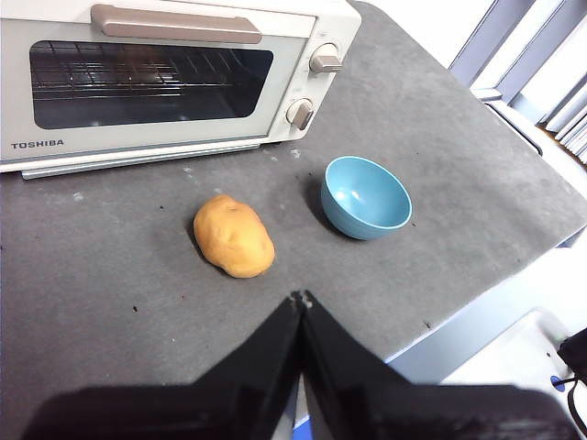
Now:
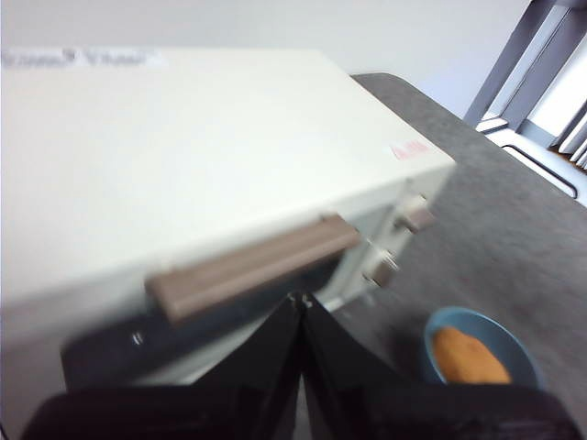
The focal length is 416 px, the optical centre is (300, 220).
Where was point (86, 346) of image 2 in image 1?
[47, 59]
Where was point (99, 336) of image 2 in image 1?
[56, 54]
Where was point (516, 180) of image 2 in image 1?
[462, 105]
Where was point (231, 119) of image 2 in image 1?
out of view
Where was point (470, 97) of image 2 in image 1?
[454, 48]
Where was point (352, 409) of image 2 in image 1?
on the gripper
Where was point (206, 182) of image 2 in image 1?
out of view
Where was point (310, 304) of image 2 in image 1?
on the gripper
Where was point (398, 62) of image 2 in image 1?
out of view
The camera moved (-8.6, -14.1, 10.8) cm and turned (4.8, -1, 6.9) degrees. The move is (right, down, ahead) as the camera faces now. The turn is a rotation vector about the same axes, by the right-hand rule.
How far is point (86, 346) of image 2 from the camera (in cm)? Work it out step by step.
Match in image 1: (47, 59)
Lens distortion: small
Without the rotation = (47, 59) rotated by (-4.8, 1, -6.9) degrees = (48, 129)
Shift in y = 129 - 346 = -217 px
Pixels from centre = 129 - 220 = -91 px
Depth = (focal length × move down - pixels from centre × move ahead) / shift = (416 × (-14.1) - (-91) × 10.8) / (-217) = (-5865.6 - (-982.8)) / (-217) = -4882.8 / (-217) = 22.5 cm
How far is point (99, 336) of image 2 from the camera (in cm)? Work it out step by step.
Match in image 1: (56, 54)
Lens distortion: small
Without the rotation = (56, 54) rotated by (-4.8, 1, -6.9) degrees = (56, 123)
Shift in y = 123 - 336 = -213 px
Pixels from centre = 123 - 220 = -97 px
Depth = (focal length × move down - pixels from centre × move ahead) / shift = (416 × (-14.1) - (-97) × 10.8) / (-213) = (-5865.6 - (-1047.6)) / (-213) = -4818 / (-213) = 22.6 cm
